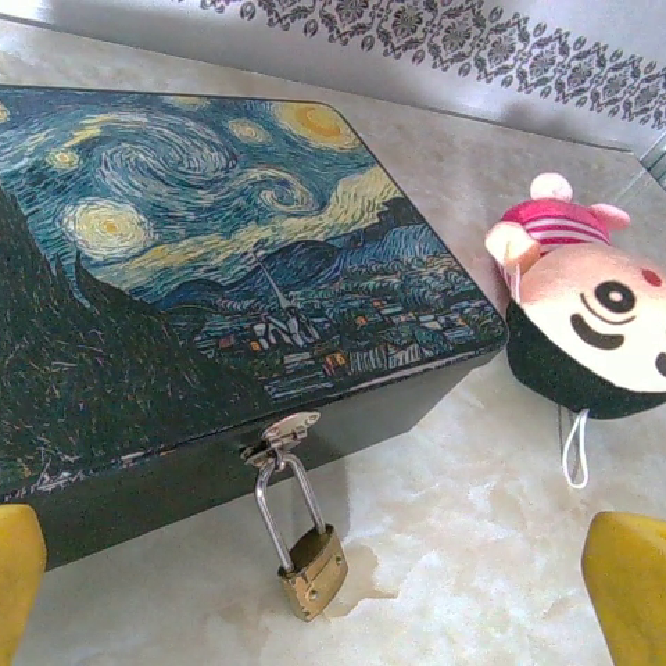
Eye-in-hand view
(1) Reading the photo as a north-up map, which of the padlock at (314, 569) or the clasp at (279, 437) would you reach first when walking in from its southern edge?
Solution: the padlock
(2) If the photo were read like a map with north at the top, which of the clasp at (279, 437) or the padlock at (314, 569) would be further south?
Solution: the padlock
